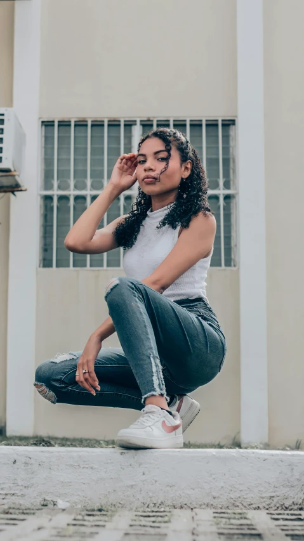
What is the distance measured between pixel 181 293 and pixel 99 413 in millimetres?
3018

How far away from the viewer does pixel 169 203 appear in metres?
2.71

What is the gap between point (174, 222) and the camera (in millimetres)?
2580

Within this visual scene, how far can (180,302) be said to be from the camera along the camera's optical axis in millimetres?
2529

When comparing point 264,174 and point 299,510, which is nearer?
point 299,510

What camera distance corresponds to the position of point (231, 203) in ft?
18.4

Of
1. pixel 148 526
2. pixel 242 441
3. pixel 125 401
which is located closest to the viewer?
pixel 148 526

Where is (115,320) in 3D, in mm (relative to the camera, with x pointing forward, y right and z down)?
(2221, -118, 164)

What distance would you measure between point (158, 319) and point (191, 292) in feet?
0.97

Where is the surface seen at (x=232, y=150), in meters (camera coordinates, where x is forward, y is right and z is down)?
(5.68, 0.67, -1.00)

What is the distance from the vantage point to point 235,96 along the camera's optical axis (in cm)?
561

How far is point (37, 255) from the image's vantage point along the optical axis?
558cm

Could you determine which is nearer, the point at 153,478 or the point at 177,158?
the point at 153,478

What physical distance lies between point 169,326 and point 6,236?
3565mm

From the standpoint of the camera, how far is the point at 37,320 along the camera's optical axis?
18.0 feet

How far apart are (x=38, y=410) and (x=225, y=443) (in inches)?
58.5

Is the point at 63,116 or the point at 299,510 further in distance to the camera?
the point at 63,116

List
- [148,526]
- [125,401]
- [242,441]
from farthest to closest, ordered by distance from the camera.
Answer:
[242,441], [125,401], [148,526]

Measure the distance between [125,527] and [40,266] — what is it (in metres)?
4.02

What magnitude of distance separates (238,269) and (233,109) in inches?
52.3

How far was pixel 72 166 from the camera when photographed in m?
5.70

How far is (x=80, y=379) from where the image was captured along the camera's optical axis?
7.82 feet

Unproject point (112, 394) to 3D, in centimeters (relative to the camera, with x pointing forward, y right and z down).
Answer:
(249, -15, 45)
